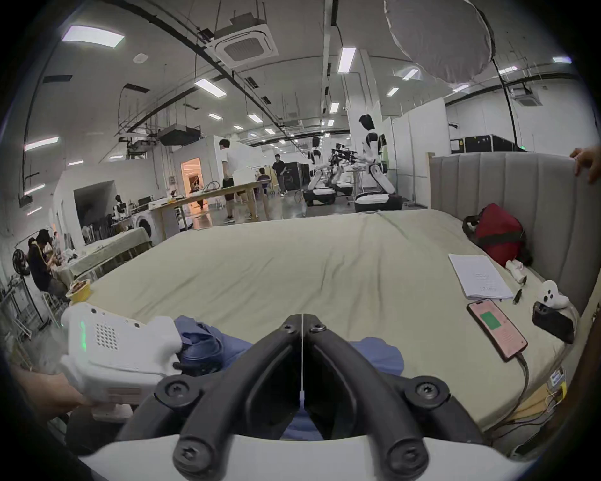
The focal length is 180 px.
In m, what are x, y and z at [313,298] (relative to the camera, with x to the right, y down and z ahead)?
(0.029, 0.135, 0.406)

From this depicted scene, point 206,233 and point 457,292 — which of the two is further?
point 206,233

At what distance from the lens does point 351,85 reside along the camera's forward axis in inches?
174.01

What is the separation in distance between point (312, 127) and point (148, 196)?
8.075 meters

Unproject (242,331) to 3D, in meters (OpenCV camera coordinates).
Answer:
(-0.119, 0.185, 0.326)

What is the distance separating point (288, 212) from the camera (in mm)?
4035

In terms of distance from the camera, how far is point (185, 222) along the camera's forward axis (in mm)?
2885

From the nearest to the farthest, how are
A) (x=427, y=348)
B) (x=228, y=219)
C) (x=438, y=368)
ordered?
(x=438, y=368), (x=427, y=348), (x=228, y=219)

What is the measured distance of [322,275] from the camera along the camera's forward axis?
49.6 centimetres

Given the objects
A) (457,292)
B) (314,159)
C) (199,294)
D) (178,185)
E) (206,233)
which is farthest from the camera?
(178,185)

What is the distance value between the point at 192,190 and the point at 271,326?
27.382ft

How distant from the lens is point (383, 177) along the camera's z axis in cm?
237.4

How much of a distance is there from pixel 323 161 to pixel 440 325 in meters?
3.951

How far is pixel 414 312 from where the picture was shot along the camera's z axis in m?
0.302

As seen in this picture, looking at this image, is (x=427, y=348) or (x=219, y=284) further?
(x=219, y=284)

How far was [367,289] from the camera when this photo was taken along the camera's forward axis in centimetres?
40.3

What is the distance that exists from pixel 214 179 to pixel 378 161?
651.5 cm

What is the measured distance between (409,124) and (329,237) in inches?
130.80

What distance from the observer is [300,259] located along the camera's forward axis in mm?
613

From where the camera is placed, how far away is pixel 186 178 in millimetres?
6781

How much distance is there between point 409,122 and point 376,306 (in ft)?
11.974

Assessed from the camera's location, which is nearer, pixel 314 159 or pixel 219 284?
pixel 219 284

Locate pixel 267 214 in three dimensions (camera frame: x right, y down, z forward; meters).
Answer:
(-0.505, -0.396, 2.750)
